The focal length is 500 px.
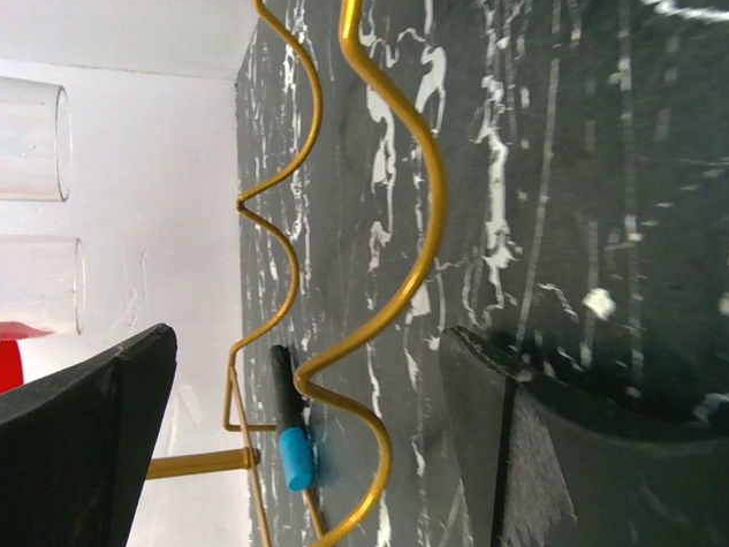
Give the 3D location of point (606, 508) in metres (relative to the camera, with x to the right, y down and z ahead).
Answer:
(0.031, 0.030, 0.065)

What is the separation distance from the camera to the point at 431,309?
0.586 ft

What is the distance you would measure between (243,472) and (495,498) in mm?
549

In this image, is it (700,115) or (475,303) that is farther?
(475,303)

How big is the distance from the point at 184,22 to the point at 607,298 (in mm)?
494

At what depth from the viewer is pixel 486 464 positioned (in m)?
0.11

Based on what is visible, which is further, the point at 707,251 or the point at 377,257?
the point at 377,257

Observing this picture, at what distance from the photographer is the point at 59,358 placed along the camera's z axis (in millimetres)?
525

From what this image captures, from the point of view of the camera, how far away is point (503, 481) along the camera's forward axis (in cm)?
9.9

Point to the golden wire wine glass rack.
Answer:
[437, 204]

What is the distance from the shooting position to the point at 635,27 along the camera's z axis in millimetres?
103

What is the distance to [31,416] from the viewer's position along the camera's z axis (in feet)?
0.25

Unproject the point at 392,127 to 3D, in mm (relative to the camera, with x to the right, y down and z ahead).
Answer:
(11, -60, 205)

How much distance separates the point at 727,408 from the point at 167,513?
610 mm

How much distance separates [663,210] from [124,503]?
0.422ft

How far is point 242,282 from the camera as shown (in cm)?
57.2

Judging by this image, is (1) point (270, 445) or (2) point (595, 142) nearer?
(2) point (595, 142)

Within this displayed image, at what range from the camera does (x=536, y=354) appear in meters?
0.13
